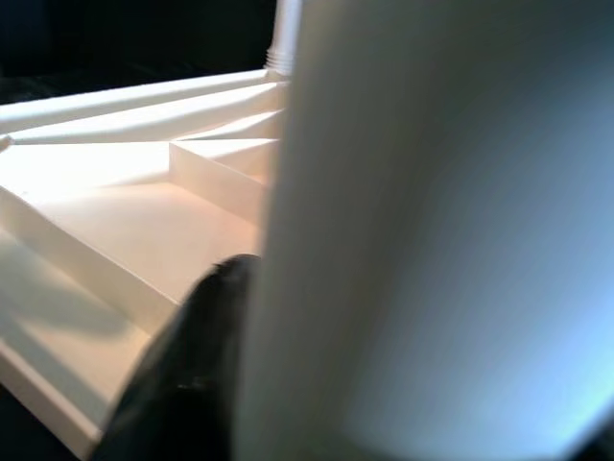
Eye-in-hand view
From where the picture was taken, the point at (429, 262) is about 0.050 m away.
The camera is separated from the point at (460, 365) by 0.059 m.
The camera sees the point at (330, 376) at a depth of 0.063 m.
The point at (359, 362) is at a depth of 0.061 m.
